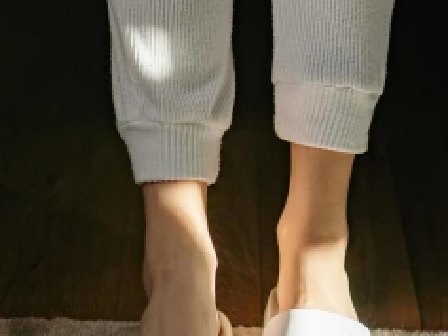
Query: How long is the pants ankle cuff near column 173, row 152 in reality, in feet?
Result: 0.3 ft.
